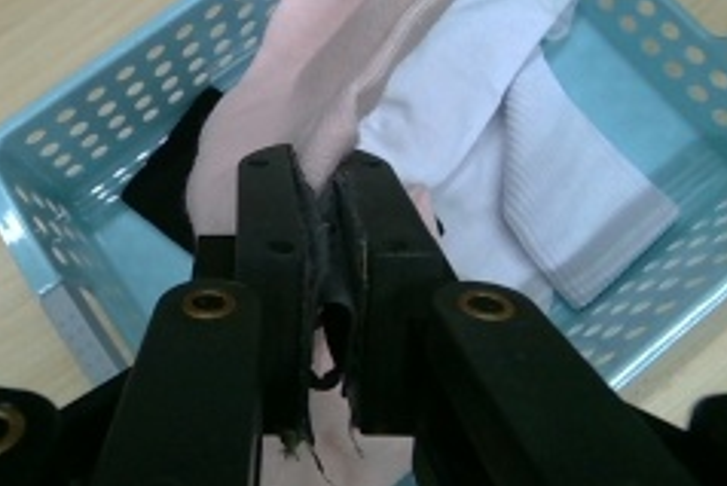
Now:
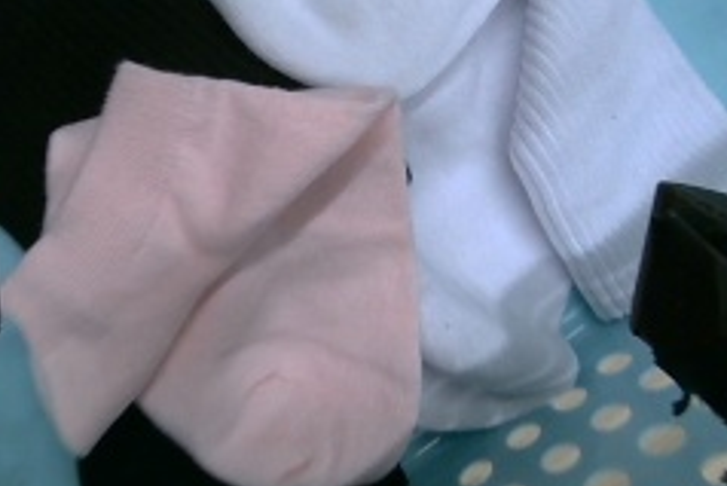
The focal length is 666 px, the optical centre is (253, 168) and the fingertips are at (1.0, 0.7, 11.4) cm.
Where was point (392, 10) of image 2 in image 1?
[422, 140]
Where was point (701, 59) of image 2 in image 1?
[626, 145]
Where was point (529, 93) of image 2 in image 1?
[510, 176]
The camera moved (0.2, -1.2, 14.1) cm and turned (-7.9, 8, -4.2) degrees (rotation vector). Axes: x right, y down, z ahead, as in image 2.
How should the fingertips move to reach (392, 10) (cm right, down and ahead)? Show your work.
Same point in image 1: (422, 140)
Lens distortion: small
Without the rotation = (422, 140) rotated by (7.9, -8, 4.2) degrees = (332, 58)
Shift in x = 332 − 392 = -60 px
Pixels from centre = 332 − 253 = 79 px
Depth = (focal length × move right − pixels from centre × move ahead) ÷ shift = (666 × 0.2 − 79 × 14.1) ÷ (-60) = (133.2 − 1113.9) ÷ (-60) = -980.7 ÷ (-60) = 16.3 cm
Right of the camera = (x − centre x) × depth ÷ focal length = (392 − 253) × 16.3 ÷ 666 = 3.4 cm
Down from the camera = (y − centre y) × depth ÷ focal length = (10 − 168) × 16.3 ÷ 666 = -3.9 cm
From the fingertips = (right, down, depth) − fingertips = (3.4, -3.9, 16.3) − (1.0, 0.7, 11.4) = (2.4, -4.6, 4.9) cm
Would closing now pinch that exact spot? no
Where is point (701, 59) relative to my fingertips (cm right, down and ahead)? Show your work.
Same point in image 1: (626, 145)
Lens distortion: small
Without the rotation = (626, 145) rotated by (7.9, -8, 4.2) degrees = (519, 79)
Shift in x = 519 − 701 = -182 px
Pixels from centre = 519 − 253 = 266 px
Depth = (focal length × move right − pixels from centre × move ahead) ÷ shift = (666 × 0.2 − 266 × 14.1) ÷ (-182) = (133.2 − 3750.6) ÷ (-182) = -3617.4 ÷ (-182) = 19.9 cm
Right of the camera = (x − centre x) × depth ÷ focal length = (701 − 253) × 19.9 ÷ 666 = 13.4 cm
Down from the camera = (y − centre y) × depth ÷ focal length = (59 − 168) × 19.9 ÷ 666 = -3.3 cm
From the fingertips = (right, down, depth) − fingertips = (13.4, -3.3, 19.9) − (1.0, 0.7, 11.4) = (12.4, -4.0, 8.5) cm
Would closing now pinch that exact spot? no
